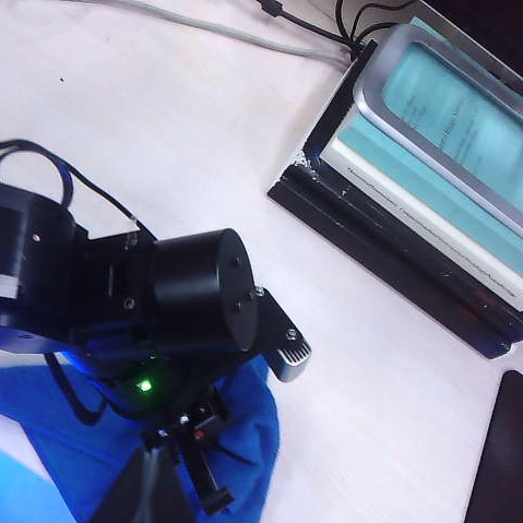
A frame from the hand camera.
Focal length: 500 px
Input: In the gripper's own frame, what is the left/right and up/down move toward the bright blue rag at x=84, y=458? I need it in centimeters. Reply in plain English.
Output: Adjust 7.7 centimetres left and 23.3 centimetres down.
Input: Distance from the jaw tips to the bright blue rag at x=84, y=458 along the approach axis? I need it in centimeters. Reply in plain English.
Output: Still 17.2 centimetres.
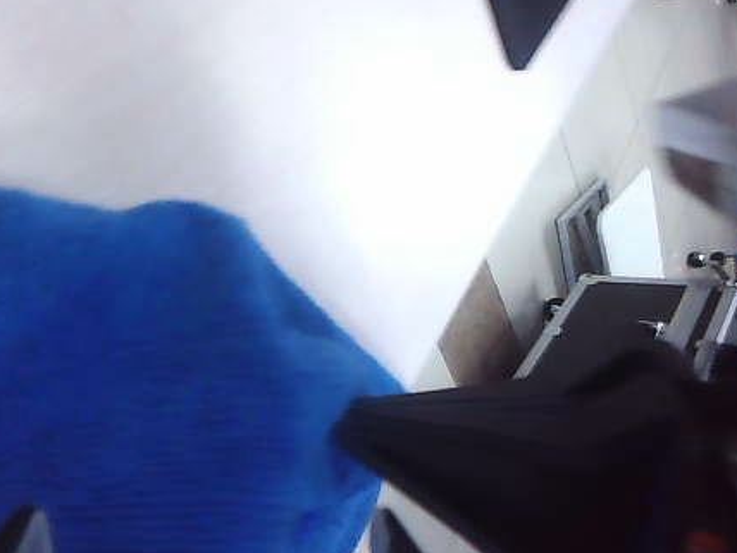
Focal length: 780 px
Input: Distance from the jaw tips to the bright blue rag at x=138, y=381 along the approach axis? I need it in centimeters. Reply in plain English.
Output: Still 7.7 centimetres.
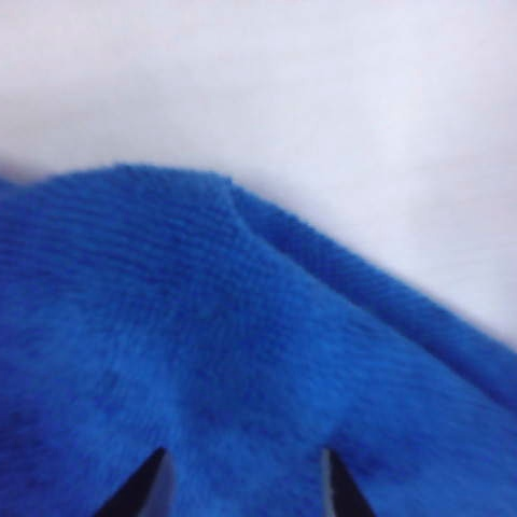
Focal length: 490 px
Input: Distance from the jaw tips to the bright blue rag at x=135, y=309 along the approach axis? I need it in centimeters. Reply in plain English.
Output: Still 2.7 centimetres.
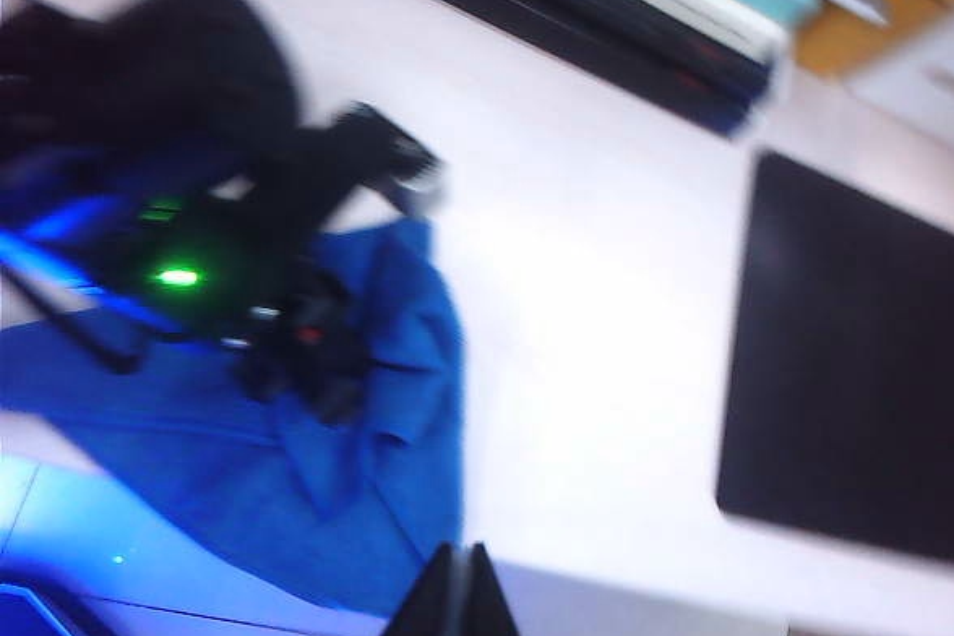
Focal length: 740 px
Input: Distance from the jaw tips to the bright blue rag at x=336, y=515 along the approach axis? I need it in centimeters. Reply in plain English.
Output: Still 18.3 centimetres.
